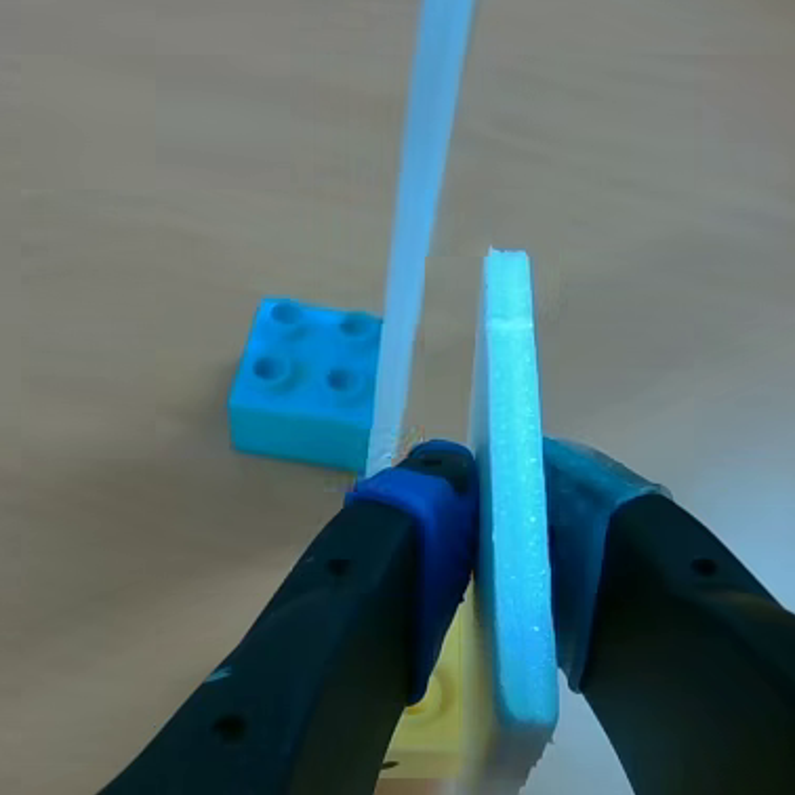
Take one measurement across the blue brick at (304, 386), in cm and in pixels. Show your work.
Real span ~ 3.5 cm
Edge pixels: (291, 460), (319, 307)
Span in pixels = sqrt((319 - 291)**2 + (460 - 307)**2) = 156 px
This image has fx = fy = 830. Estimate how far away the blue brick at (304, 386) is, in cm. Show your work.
Depth = focal length * real span / span in pixels = 830 * 3.5 / 156 = 18.6 cm
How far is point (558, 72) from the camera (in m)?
0.286
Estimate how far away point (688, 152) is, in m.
0.272
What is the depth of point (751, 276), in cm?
24.4
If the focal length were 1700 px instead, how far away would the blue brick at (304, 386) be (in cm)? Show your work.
Depth = focal length * real span / span in pixels = 1700 * 3.5 / 156 = 38.1 cm
